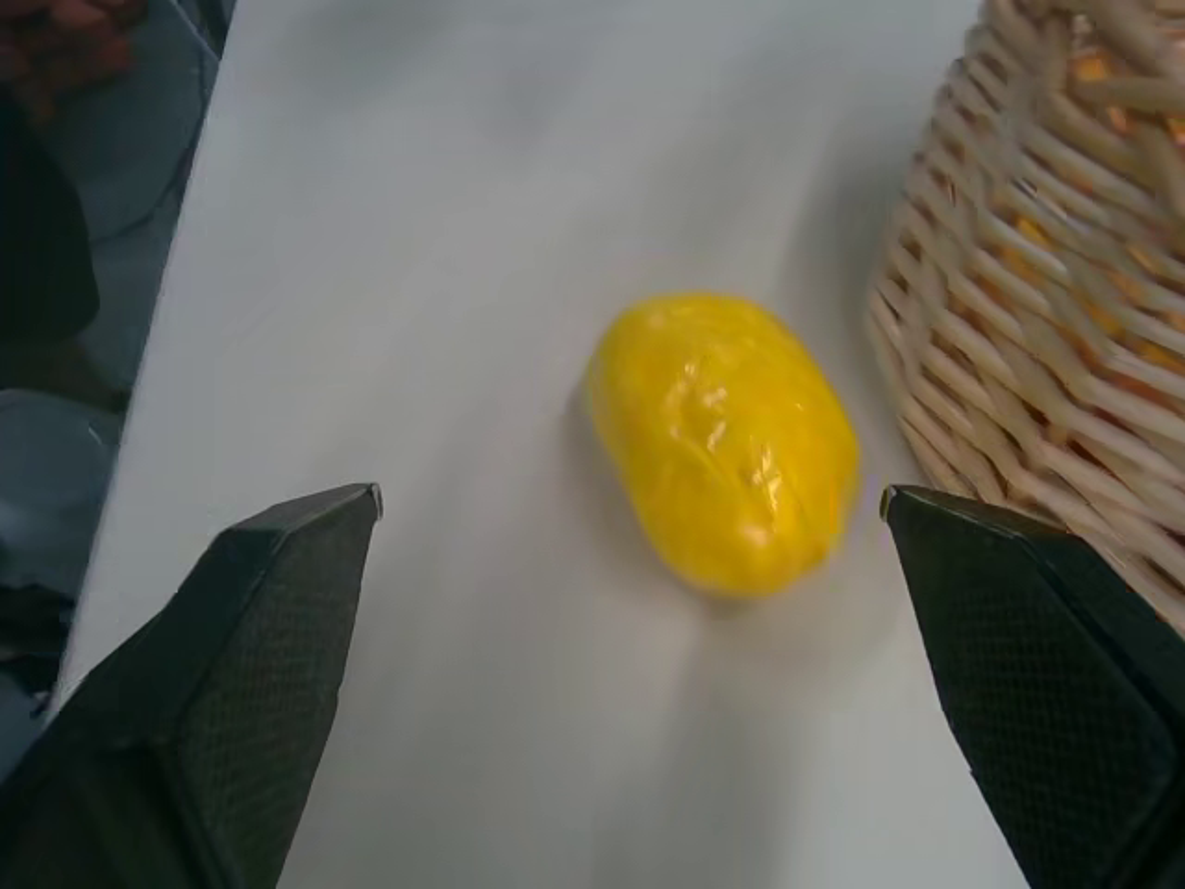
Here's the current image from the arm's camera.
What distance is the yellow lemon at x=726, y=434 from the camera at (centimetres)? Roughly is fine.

15 centimetres.

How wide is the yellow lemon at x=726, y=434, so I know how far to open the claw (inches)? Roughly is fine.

2 inches wide.

